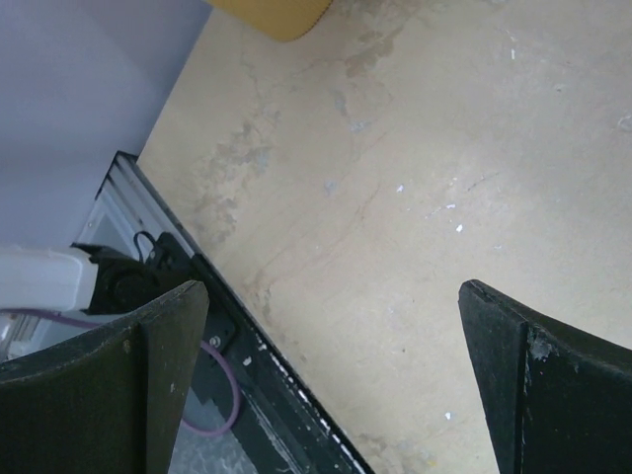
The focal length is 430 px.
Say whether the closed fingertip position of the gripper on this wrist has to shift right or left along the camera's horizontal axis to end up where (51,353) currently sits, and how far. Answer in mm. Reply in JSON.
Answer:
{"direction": "left", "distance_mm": 59}

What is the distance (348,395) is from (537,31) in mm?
375

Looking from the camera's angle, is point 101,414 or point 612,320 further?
point 612,320

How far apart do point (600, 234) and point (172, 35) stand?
61.8 centimetres

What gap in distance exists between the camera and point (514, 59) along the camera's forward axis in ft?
1.18

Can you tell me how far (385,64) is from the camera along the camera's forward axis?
436 mm

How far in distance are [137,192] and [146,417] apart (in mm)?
625

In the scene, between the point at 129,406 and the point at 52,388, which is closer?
the point at 52,388

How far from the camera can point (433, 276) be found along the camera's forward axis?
15.14 inches

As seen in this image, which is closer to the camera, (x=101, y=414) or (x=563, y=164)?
(x=101, y=414)

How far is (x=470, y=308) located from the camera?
136mm

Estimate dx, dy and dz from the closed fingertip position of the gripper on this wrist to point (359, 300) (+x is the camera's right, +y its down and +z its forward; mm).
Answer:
(39, 46, 278)

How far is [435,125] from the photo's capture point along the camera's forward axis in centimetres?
39.7

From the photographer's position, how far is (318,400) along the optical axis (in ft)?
1.46

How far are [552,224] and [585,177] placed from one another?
0.04 metres

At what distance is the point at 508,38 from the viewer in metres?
0.36

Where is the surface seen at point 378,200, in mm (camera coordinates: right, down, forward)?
(63, -36, 425)

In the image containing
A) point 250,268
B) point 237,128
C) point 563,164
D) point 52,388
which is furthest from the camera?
point 237,128

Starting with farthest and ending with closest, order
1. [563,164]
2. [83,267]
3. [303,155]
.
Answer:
[303,155] > [83,267] > [563,164]

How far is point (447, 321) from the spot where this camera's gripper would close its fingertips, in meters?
0.26

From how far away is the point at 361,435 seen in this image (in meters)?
0.41

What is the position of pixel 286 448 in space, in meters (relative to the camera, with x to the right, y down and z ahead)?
(-0.031, 0.229, 0.458)

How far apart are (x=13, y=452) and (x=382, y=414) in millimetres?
380

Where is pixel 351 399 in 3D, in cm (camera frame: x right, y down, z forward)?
(3.5, 16.3, 42.3)

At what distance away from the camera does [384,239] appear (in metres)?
0.42

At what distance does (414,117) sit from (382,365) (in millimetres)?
242

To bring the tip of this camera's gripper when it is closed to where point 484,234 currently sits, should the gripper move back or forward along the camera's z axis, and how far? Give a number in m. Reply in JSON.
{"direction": "forward", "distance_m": 0.212}
